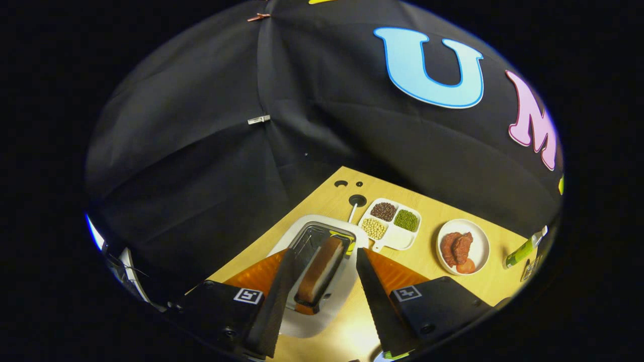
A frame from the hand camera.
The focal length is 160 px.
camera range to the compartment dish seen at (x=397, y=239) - 364 mm.
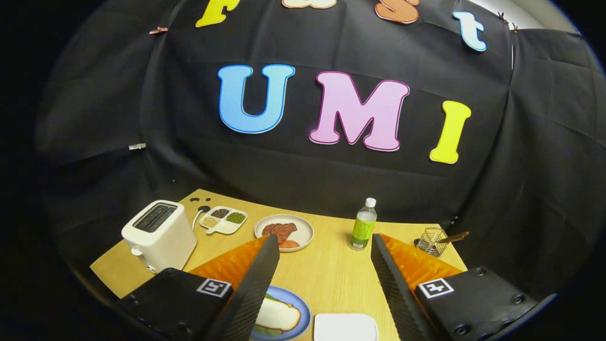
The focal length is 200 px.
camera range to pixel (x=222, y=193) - 950 mm.
